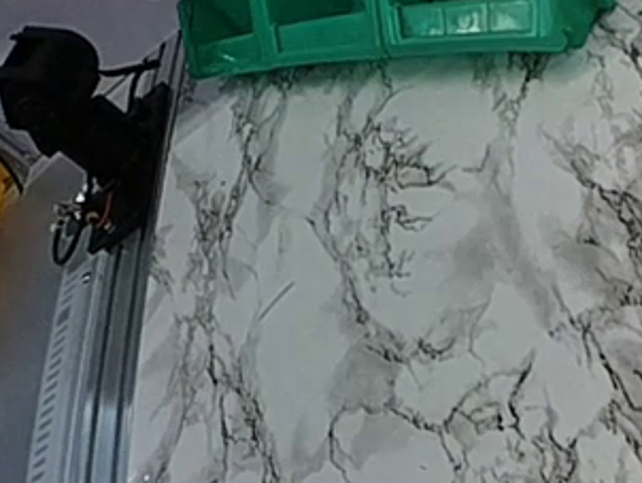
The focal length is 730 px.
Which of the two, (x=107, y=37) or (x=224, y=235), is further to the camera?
(x=107, y=37)

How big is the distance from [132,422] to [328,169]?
197 millimetres

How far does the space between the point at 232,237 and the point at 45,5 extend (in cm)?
48.3

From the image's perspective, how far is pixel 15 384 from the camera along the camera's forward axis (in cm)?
58.4

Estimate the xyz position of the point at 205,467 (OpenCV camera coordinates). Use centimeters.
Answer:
(-6.2, 11.7, 36.9)

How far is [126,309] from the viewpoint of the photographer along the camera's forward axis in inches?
20.42

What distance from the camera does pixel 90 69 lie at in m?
0.587

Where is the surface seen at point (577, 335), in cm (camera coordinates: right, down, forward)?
(10.0, 3.6, 27.2)

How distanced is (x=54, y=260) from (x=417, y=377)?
46.4 centimetres

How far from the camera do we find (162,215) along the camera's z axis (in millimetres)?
560

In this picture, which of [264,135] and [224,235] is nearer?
[224,235]

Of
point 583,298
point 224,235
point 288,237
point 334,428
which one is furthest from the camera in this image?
point 224,235

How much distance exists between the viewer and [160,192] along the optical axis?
58.8 centimetres

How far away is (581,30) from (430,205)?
0.122 metres

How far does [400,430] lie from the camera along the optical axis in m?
0.301

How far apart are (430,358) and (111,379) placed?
0.256 m

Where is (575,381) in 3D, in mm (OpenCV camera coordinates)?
(95, 52, 261)

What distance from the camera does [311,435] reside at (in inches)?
13.10

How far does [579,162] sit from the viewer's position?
1.046 feet

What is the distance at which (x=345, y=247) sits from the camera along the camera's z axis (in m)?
0.393

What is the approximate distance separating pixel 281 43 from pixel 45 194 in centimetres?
41.9

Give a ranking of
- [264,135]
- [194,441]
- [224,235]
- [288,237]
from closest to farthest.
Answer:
1. [194,441]
2. [288,237]
3. [224,235]
4. [264,135]

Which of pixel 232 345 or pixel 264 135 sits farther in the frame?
pixel 264 135
